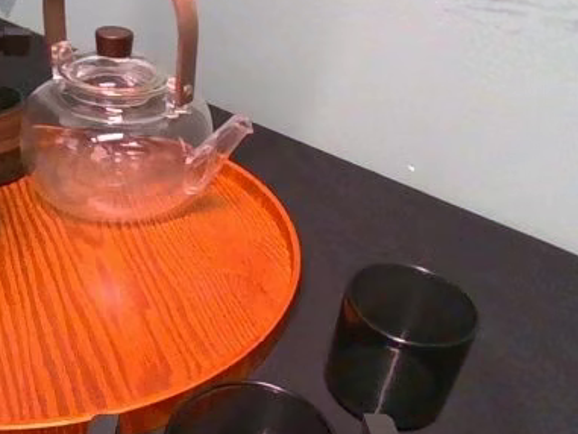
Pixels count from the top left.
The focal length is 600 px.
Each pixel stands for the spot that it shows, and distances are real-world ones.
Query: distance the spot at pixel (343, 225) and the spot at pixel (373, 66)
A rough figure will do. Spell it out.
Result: sixteen centimetres
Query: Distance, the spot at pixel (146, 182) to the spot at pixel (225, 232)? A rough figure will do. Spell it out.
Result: seven centimetres
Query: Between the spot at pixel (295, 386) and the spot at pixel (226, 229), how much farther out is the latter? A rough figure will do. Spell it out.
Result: eleven centimetres
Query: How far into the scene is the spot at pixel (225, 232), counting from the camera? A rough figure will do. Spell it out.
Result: forty-three centimetres
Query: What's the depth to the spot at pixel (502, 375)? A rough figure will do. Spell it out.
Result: thirty-six centimetres
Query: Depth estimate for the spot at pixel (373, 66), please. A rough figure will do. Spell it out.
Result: fifty-five centimetres
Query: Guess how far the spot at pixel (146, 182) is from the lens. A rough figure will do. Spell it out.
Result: forty centimetres
